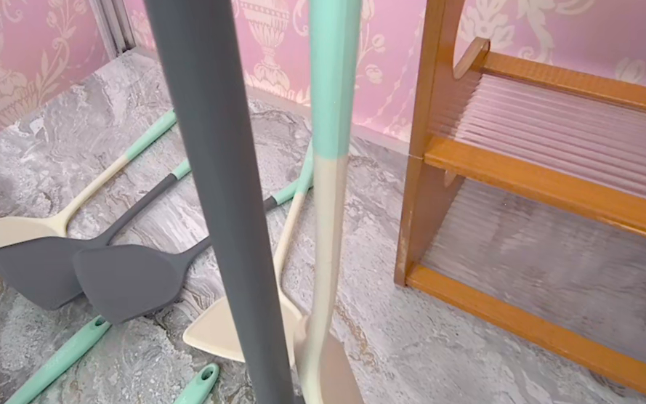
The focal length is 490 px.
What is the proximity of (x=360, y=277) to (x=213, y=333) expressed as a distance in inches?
6.03

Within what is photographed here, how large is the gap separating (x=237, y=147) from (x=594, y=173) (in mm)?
297

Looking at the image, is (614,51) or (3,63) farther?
(3,63)

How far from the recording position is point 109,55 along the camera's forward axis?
0.841 metres

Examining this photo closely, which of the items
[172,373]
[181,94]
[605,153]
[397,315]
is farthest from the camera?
[397,315]

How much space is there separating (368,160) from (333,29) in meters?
0.486

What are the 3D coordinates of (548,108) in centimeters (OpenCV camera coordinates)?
(17.0, -6.6, 39.3)

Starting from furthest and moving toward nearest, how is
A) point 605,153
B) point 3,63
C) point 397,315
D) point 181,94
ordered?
point 3,63 > point 397,315 > point 605,153 > point 181,94

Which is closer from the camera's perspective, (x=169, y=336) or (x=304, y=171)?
(x=169, y=336)

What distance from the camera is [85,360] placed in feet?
1.370

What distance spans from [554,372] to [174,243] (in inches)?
14.62

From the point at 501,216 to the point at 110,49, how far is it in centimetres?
69.0

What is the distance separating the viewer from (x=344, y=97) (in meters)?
0.127

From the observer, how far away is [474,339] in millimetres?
433

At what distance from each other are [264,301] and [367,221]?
1.188ft

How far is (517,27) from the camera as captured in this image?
0.486 metres

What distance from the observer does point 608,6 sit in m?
0.437

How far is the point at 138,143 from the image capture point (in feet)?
2.001

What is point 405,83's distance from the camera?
0.590m

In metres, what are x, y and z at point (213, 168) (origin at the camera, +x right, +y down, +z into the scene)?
(-0.030, -0.008, 0.129)

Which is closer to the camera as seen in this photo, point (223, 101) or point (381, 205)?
point (223, 101)

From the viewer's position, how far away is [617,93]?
402mm

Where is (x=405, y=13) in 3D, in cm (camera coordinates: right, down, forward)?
(8.6, -18.8, 53.8)
